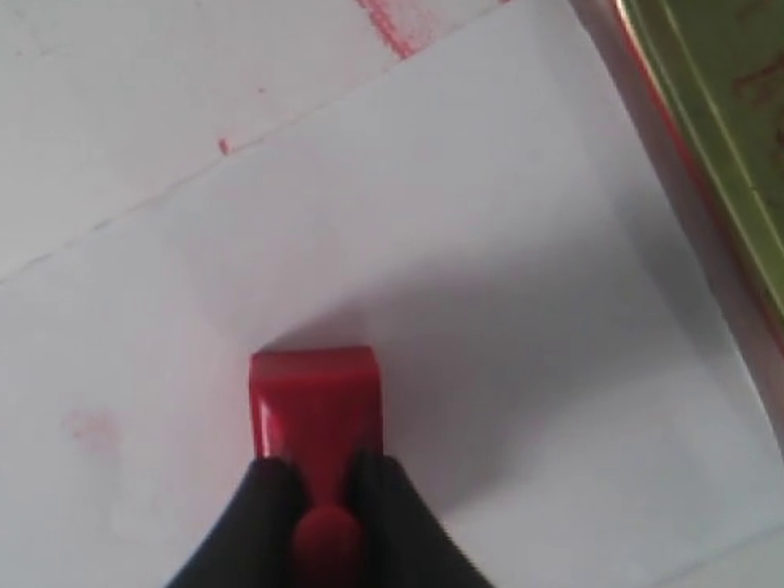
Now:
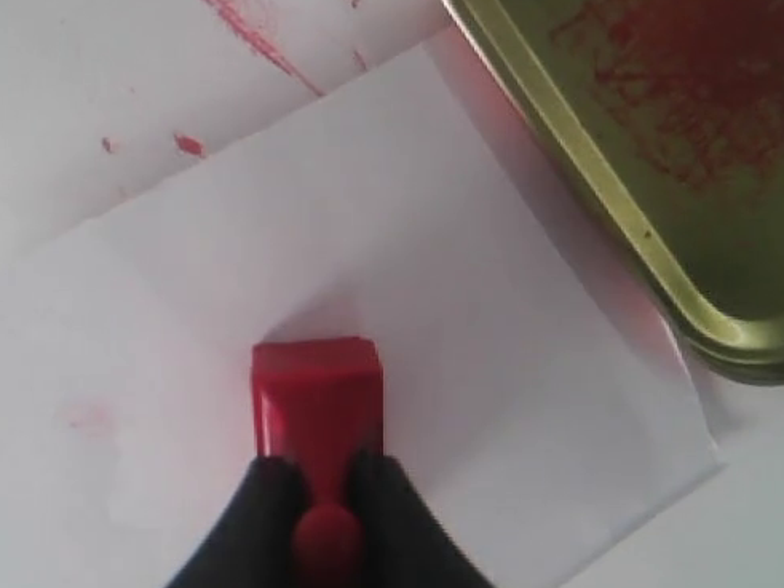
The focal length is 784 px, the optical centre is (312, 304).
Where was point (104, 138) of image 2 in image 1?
[220, 139]
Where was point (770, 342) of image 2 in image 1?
out of view
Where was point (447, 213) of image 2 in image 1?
[587, 268]
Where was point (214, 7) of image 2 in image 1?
[366, 9]
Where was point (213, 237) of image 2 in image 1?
[322, 263]
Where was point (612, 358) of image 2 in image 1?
[744, 451]
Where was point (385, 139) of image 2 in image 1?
[530, 178]
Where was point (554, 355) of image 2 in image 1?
[681, 439]
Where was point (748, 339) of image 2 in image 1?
out of view
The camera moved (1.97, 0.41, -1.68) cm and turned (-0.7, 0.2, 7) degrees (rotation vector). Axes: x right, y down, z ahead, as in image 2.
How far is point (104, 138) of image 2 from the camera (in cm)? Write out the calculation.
Same point in image 1: (220, 139)
Lens distortion: small
Corrected for the turn = (220, 139) rotated by (0.7, -0.2, -7) degrees = (197, 142)
Parallax in x = 197 - 104 = 93 px
Pixels from centre = 197 - 312 = -115 px
Depth = (focal length * move right - pixels from centre * move ahead) / parallax = (784 * 1.97 - (-115) * (-1.68)) / 93 = (1544.48 - 193.2) / 93 = 1351.28 / 93 = 14.5 cm
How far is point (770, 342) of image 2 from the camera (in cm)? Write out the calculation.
Same point in image 1: out of view, so can't triangulate
Depth by eye ~ 16.4 cm
